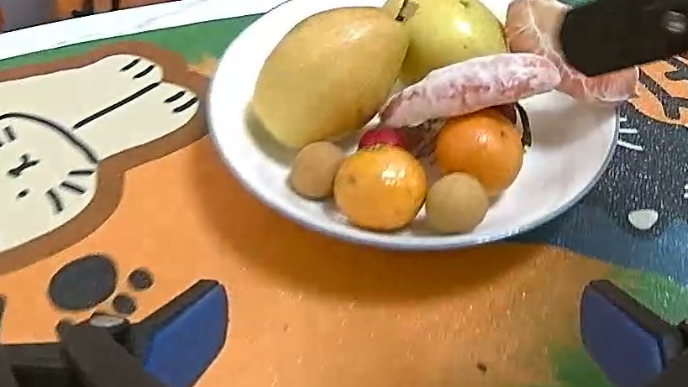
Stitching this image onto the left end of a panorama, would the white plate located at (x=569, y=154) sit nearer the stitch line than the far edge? yes
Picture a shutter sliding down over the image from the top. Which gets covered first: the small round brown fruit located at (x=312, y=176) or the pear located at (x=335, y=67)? the pear
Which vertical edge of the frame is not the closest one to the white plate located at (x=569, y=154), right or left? left
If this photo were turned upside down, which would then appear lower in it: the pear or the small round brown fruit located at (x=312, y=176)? the pear
